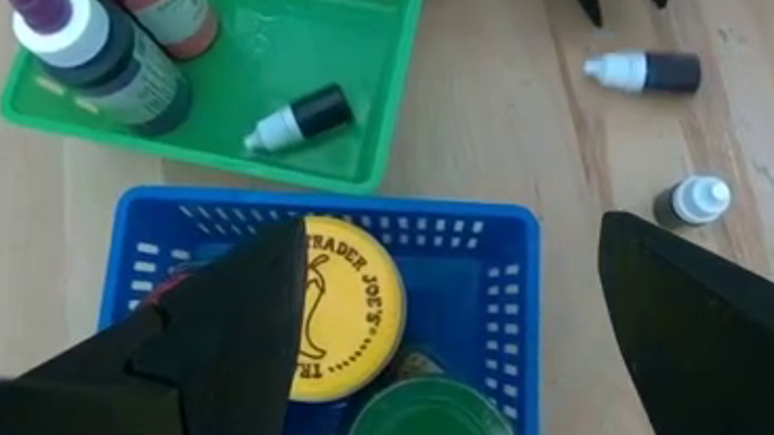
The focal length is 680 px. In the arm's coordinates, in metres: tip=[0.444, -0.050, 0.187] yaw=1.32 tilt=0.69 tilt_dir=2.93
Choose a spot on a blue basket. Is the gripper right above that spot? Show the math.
Blue basket: pixel (461, 246)
Spot straight below the gripper: (430, 313)
Offset right in the picture ≈ 0.013 m
Offset up in the picture ≈ 0.024 m
Picture right, in the arm's axes = (cos(yaw), sin(yaw)) = (cos(1.32), sin(1.32)) = (0.248, 0.969)
Picture up, in the arm's axes = (-sin(yaw), cos(yaw)) = (-0.969, 0.248)
Move = offset right × picture right + offset up × picture up = 0.013 × (0.248, 0.969) + 0.024 × (-0.969, 0.248) = (-0.020, 0.019) m
Goal = tip + move = (0.444, -0.050) + (-0.020, 0.019) = (0.424, -0.031) m
Distance to move = √((-0.020)² + 0.019²) = 0.028 m
Lined up (within 0.02 m)? 0.028 ≥ 0.02, so no
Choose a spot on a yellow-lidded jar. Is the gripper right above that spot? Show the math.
Yellow-lidded jar: pixel (354, 286)
Spot straight below the gripper: (430, 313)
Offset right in the picture ≈ -0.023 m
Offset up in the picture ≈ 0.002 m
Picture right, in the arm's axes = (cos(yaw), sin(yaw)) = (cos(1.32), sin(1.32)) = (0.248, 0.969)
Picture up, in the arm's axes = (-sin(yaw), cos(yaw)) = (-0.969, 0.248)
Move = offset right × picture right + offset up × picture up = -0.023 × (0.248, 0.969) + 0.002 × (-0.969, 0.248) = (-0.008, -0.022) m
Goal = tip + move = (0.444, -0.050) + (-0.008, -0.022) = (0.436, -0.072) m
Distance to move = √((-0.008)² + (-0.022)²) = 0.023 m
Lined up (within 0.02 m)? 0.023 ≥ 0.02, so no
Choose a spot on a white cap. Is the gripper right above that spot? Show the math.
White cap: pixel (701, 198)
Spot straight below the gripper: (430, 313)
Offset right in the picture ≈ 0.102 m
Offset up in the picture ≈ 0.037 m
Picture right, in the arm's axes = (cos(yaw), sin(yaw)) = (cos(1.32), sin(1.32)) = (0.248, 0.969)
Picture up, in the arm's axes = (-sin(yaw), cos(yaw)) = (-0.969, 0.248)
Move = offset right × picture right + offset up × picture up = 0.102 × (0.248, 0.969) + 0.037 × (-0.969, 0.248) = (-0.011, 0.108) m
Goal = tip + move = (0.444, -0.050) + (-0.011, 0.108) = (0.433, 0.058) m
Distance to move = √((-0.011)² + 0.108²) = 0.109 m
Lined up (within 0.02 m)? 0.109 ≥ 0.02, so no
